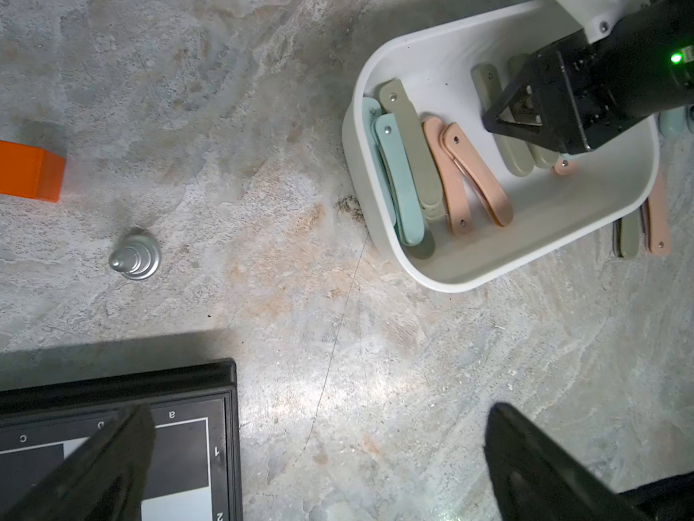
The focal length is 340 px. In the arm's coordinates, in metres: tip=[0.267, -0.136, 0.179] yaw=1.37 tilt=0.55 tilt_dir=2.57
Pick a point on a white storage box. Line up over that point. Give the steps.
White storage box: at (467, 279)
Spot straight below the gripper: (266, 305)
Error right in the image ≈ 0.129 m
Error up in the image ≈ 0.021 m
Image right, in the arm's axes = (cos(yaw), sin(yaw)) = (cos(1.37), sin(1.37)) = (0.199, 0.980)
Image up, in the arm's axes = (-sin(yaw), cos(yaw)) = (-0.980, 0.199)
Move = error right × image right + error up × image up = 0.129 × (0.199, 0.980) + 0.021 × (-0.980, 0.199) = (0.005, 0.131) m
Target = tip + move = (0.267, -0.136) + (0.005, 0.131) = (0.272, -0.005) m
Length of the move = √(0.005² + 0.131²) = 0.131 m
Lined up to begin with (within 0.02 m)? 0.131 ≥ 0.02, so no
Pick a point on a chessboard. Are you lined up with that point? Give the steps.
Chessboard: at (227, 390)
Spot straight below the gripper: (266, 305)
Error right in the image ≈ -0.027 m
Error up in the image ≈ -0.041 m
Image right, in the arm's axes = (cos(yaw), sin(yaw)) = (cos(1.37), sin(1.37)) = (0.199, 0.980)
Image up, in the arm's axes = (-sin(yaw), cos(yaw)) = (-0.980, 0.199)
Move = error right × image right + error up × image up = -0.027 × (0.199, 0.980) + (-0.041) × (-0.980, 0.199) = (0.035, -0.035) m
Target = tip + move = (0.267, -0.136) + (0.035, -0.035) = (0.302, -0.171) m
Length of the move = √(0.035² + (-0.035)²) = 0.049 m
Lined up (within 0.02 m)? 0.049 ≥ 0.02, so no
